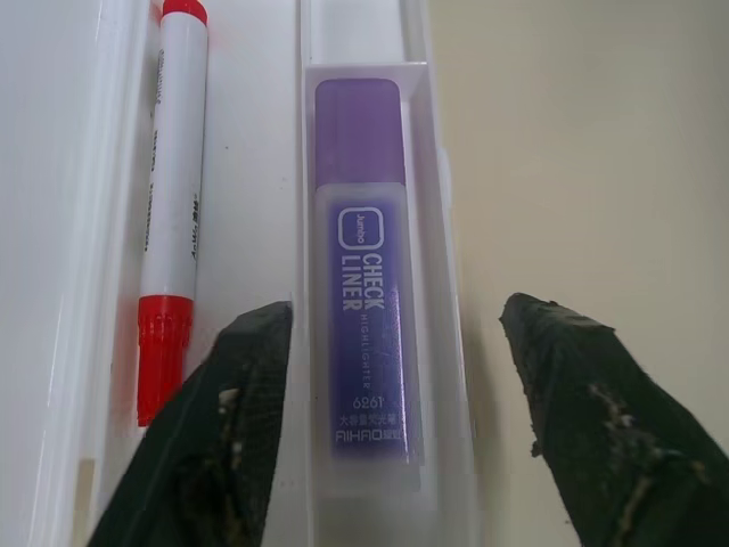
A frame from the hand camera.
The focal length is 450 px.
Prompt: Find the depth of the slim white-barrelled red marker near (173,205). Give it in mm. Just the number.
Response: 131

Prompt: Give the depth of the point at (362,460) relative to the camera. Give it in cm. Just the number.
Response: 10.5

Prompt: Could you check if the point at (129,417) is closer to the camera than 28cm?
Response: yes

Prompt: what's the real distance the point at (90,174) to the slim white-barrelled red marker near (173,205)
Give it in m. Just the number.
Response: 0.028

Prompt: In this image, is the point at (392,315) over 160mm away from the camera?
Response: no

